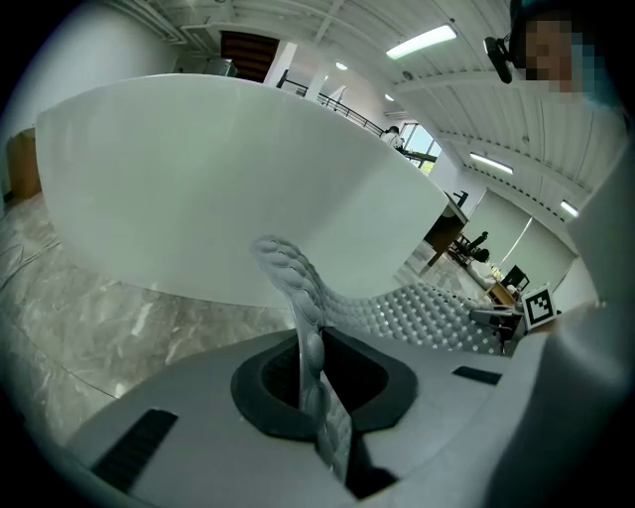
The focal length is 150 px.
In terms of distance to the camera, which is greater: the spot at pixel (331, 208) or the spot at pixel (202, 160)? The spot at pixel (331, 208).
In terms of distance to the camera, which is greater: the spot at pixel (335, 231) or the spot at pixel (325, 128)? The spot at pixel (335, 231).
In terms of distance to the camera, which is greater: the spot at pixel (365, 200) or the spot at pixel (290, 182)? The spot at pixel (365, 200).
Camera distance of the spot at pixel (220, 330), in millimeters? 357 millimetres.
